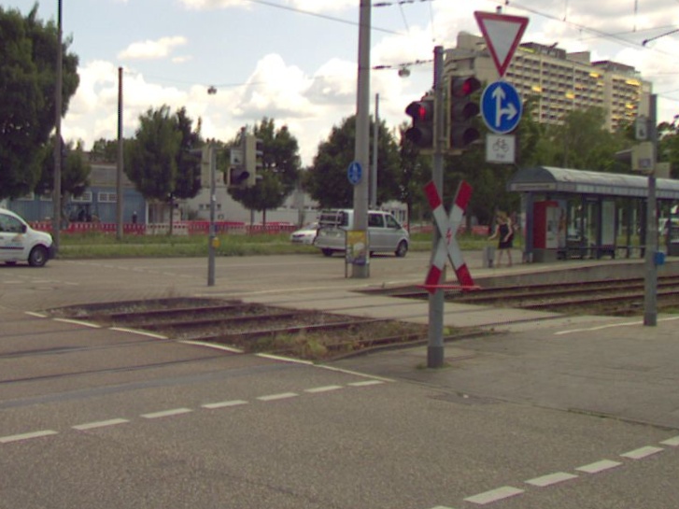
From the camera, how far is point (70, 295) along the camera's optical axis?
54.9 ft

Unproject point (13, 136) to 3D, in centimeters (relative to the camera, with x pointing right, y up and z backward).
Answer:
(-1567, 553, -4313)

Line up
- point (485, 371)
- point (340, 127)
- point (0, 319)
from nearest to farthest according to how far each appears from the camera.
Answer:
point (485, 371)
point (0, 319)
point (340, 127)

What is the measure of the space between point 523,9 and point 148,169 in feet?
143

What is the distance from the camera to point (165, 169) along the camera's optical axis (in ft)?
175

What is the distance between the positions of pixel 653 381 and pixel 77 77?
134 ft

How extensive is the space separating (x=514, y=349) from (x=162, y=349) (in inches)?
164

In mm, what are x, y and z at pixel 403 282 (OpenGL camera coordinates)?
(1425, -651, -23486)

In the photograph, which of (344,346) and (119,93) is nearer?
(344,346)

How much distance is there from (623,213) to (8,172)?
89.4ft

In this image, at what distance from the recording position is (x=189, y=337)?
1203 centimetres

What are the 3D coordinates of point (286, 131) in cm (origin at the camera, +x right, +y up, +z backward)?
(-419, 924, -7288)

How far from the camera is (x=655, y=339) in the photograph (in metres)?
12.9

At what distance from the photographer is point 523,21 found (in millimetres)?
11399

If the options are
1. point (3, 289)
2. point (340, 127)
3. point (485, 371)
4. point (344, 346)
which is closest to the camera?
point (485, 371)

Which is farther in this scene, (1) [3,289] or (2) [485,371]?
(1) [3,289]

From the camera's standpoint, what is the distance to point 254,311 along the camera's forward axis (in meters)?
17.2

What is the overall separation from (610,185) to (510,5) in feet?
77.9

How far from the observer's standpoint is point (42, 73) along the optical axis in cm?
4338

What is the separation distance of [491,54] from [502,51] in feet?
1.62

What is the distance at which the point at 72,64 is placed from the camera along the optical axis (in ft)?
150

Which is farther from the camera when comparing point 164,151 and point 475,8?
point 164,151

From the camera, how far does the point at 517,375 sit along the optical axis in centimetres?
1027
